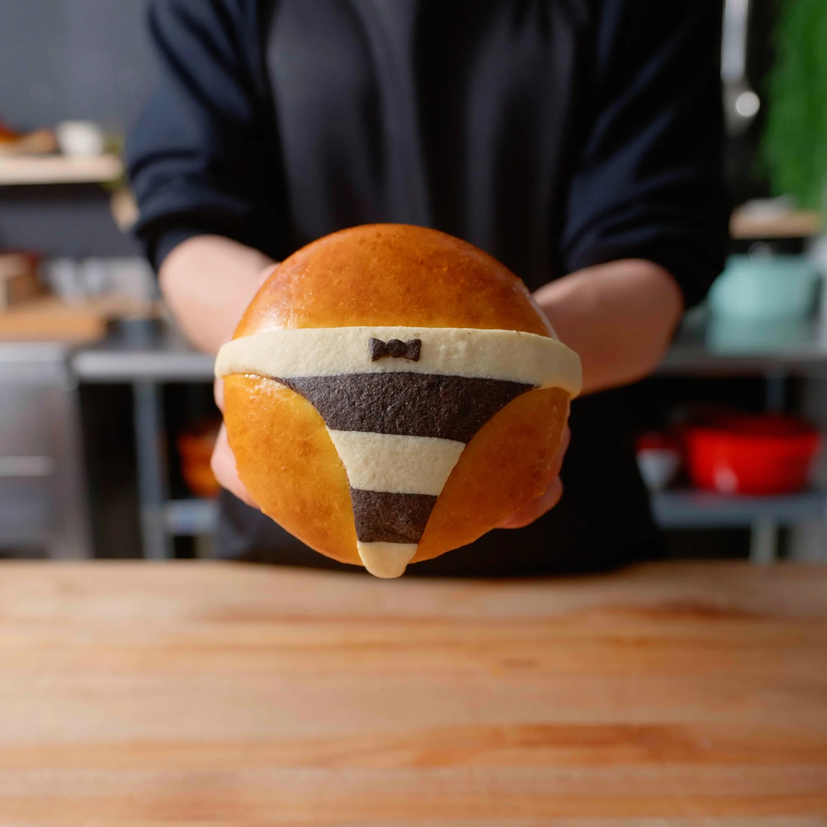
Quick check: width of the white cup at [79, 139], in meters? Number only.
0.098
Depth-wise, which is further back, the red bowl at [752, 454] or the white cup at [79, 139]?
white cup
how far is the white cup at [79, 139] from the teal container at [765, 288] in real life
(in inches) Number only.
53.8
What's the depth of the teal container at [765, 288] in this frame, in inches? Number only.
92.2
